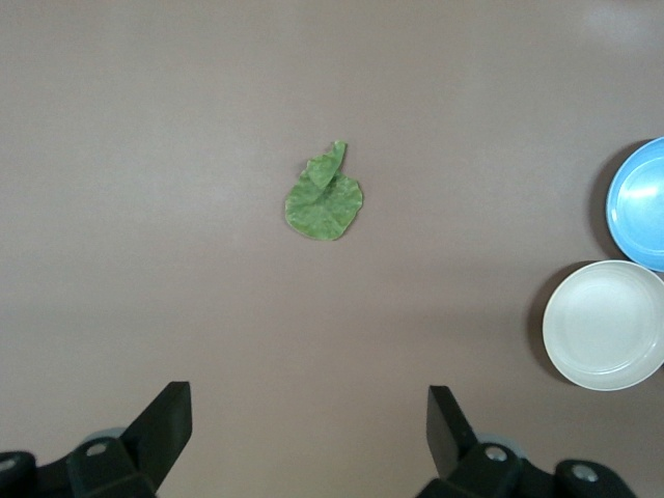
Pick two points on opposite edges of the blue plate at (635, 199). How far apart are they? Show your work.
True size ≈ 15.9 cm
Edges: (634, 151), (634, 261)
Size in the image = 261 - 151 = 110 px
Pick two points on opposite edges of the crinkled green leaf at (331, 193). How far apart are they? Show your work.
True size ≈ 9.8 cm
Edges: (301, 175), (358, 209)
Size in the image = sqrt((358 - 301)^2 + (209 - 175)^2) = 66 px
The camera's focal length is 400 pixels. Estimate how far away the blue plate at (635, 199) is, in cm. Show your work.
Distance = focal length * true size / size in the image = 400 * 15.9 / 110 = 57.8 cm
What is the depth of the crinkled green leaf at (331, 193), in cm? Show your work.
Distance = focal length * true size / size in the image = 400 * 9.8 / 66 = 59.4 cm
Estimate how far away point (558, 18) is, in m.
0.577
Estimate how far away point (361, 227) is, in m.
0.604
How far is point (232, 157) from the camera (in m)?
0.598
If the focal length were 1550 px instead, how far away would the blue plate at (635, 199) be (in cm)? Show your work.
Distance = focal length * true size / size in the image = 1550 * 15.9 / 110 = 224.0 cm
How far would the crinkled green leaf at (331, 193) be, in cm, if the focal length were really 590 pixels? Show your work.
Distance = focal length * true size / size in the image = 590 * 9.8 / 66 = 87.6 cm
